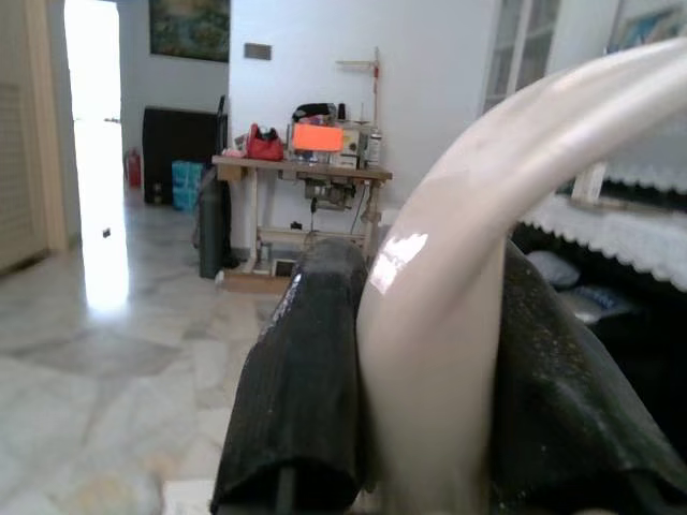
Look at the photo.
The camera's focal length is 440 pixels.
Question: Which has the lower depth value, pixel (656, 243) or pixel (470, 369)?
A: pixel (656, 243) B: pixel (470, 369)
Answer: B

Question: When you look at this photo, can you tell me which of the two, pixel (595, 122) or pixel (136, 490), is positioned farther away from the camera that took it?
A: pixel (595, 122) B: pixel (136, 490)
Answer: B

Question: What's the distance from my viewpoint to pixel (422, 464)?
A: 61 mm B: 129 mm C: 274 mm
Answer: A

